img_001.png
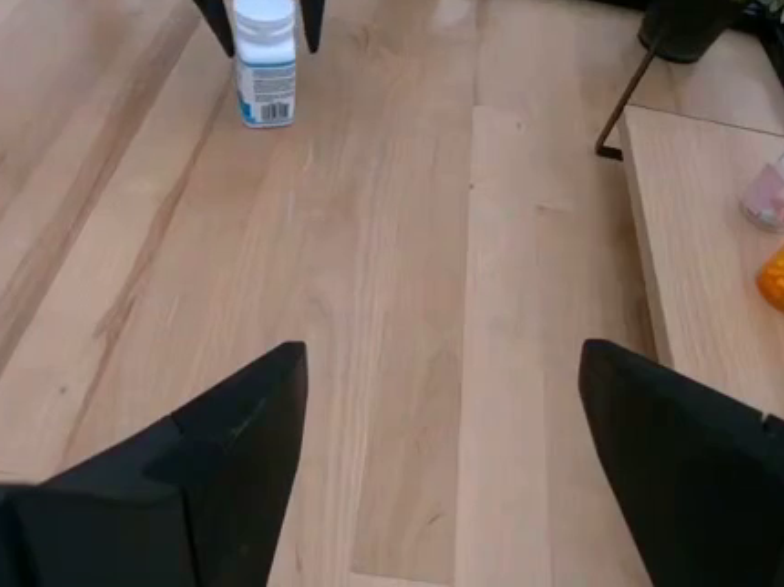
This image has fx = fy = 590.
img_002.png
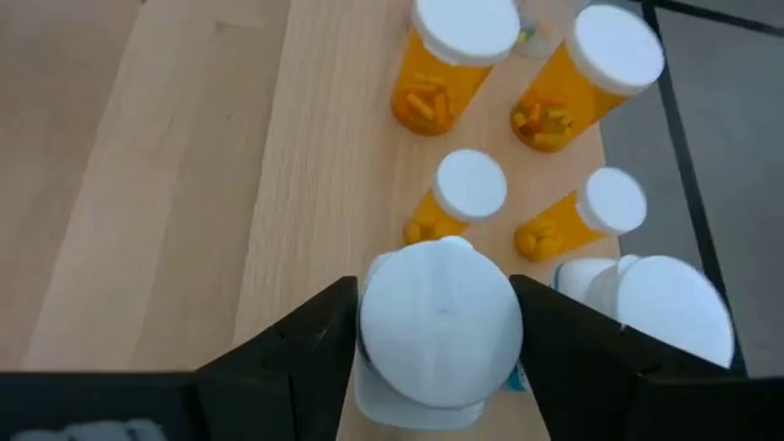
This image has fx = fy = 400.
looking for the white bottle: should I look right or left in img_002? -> right
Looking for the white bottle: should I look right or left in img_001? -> left
